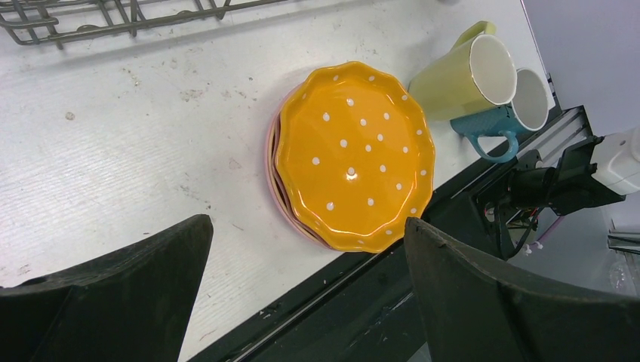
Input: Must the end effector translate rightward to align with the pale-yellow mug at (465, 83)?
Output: yes
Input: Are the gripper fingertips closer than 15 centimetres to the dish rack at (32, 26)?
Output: no
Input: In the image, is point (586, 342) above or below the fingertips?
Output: below
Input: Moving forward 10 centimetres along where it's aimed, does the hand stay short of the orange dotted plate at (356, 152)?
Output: yes
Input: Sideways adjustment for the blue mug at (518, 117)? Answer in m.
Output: right by 0.263 metres
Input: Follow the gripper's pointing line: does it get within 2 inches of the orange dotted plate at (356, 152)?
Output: no
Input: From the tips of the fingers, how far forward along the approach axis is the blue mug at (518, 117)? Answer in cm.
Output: 25.7 centimetres
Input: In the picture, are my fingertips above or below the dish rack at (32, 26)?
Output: below
